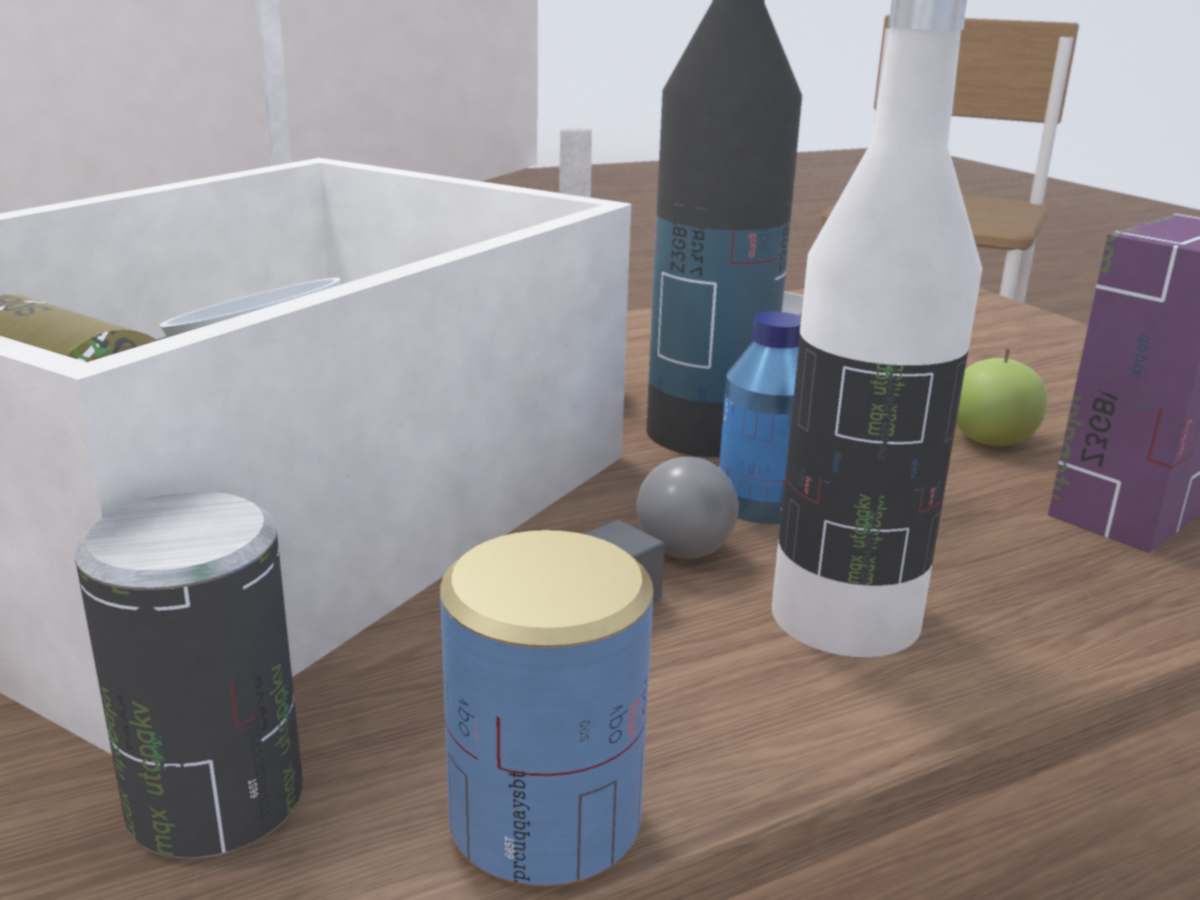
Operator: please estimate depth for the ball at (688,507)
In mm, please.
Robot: Roughly 588 millimeters.
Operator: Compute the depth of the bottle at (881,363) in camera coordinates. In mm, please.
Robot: Roughly 478 millimeters.
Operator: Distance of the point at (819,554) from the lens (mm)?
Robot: Roughly 525 millimeters.
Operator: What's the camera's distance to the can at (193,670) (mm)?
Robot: Roughly 371 millimeters.
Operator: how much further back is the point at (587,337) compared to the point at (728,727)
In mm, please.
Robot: Roughly 185 millimeters.
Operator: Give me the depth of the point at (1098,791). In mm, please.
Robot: Roughly 1403 millimeters.
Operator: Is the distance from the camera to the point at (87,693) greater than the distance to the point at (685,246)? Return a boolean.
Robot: False
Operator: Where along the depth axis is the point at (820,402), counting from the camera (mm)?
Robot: Roughly 500 millimeters.
